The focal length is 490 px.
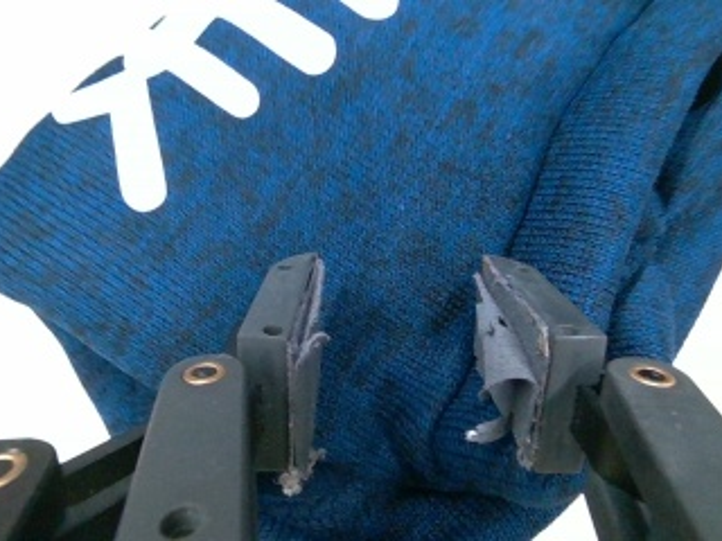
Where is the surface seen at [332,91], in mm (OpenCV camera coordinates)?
(-9, -56, 152)

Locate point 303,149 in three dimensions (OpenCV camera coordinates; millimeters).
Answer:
(-17, -36, 146)

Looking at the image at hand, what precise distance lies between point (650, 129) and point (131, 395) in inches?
5.79

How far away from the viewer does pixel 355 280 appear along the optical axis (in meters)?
0.122

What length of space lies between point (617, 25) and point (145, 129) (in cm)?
15.0

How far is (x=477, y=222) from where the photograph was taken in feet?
0.431

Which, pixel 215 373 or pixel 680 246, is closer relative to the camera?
pixel 215 373

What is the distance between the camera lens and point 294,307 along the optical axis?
8.2 centimetres

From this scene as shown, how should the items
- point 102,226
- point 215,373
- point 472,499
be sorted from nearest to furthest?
1. point 215,373
2. point 472,499
3. point 102,226

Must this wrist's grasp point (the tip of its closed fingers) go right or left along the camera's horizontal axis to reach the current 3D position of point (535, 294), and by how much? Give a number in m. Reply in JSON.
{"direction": "right", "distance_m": 0.022}

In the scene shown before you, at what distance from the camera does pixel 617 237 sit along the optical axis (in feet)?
0.353

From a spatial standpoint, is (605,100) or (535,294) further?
(605,100)

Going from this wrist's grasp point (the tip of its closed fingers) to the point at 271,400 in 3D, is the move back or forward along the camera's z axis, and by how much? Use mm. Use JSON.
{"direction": "back", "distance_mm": 38}

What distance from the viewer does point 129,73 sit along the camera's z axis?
15.0 cm

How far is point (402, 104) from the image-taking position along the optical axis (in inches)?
5.92

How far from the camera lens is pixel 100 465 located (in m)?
0.064

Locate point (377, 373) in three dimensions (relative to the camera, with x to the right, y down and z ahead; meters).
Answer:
(0.004, 0.023, 0.111)

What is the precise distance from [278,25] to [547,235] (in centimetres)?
10.8

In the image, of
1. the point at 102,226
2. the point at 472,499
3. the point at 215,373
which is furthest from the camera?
the point at 102,226

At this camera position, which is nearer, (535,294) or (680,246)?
(535,294)

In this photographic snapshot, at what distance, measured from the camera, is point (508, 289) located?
91 mm

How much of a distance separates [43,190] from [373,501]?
12.0 cm

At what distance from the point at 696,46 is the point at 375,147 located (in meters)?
0.094

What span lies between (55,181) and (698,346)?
0.181m

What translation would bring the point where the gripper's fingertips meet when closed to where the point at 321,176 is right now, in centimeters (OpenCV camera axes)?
(-2.1, -3.4, 3.1)

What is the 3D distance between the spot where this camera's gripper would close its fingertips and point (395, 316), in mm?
7

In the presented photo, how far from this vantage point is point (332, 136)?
0.147 m
